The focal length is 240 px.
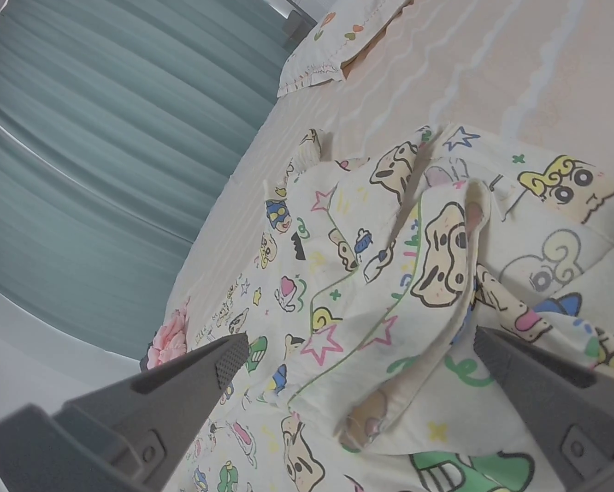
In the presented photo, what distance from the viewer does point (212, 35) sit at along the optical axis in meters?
1.112

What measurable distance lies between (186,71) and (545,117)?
172.5 centimetres

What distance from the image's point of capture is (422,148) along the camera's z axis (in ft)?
0.460

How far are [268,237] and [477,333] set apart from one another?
26.9cm

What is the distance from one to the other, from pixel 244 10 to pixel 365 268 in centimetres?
177.7

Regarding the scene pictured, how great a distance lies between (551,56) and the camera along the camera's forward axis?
8.0 centimetres

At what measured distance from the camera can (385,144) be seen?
0.208 meters

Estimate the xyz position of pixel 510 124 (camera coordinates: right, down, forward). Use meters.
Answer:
(0.126, -0.075, 0.103)

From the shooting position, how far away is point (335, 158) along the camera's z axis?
27.7 cm

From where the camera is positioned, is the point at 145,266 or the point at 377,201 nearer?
the point at 377,201

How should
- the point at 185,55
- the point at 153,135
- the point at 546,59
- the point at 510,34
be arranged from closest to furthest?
the point at 546,59, the point at 510,34, the point at 185,55, the point at 153,135

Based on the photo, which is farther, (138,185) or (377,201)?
(138,185)

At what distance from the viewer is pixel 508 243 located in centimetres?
8.8

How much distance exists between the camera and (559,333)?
0.186ft

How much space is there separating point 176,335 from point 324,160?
64.0cm

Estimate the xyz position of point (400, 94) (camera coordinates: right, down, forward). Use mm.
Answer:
(99, -167, 218)

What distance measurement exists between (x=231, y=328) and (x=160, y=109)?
155.1 centimetres

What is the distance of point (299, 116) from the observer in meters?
0.542

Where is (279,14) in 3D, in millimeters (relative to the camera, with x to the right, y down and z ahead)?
(-253, -1444, 1122)

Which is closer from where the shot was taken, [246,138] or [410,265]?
[410,265]

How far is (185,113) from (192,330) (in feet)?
4.407

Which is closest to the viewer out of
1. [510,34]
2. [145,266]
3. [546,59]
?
[546,59]

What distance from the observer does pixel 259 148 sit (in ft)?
2.809
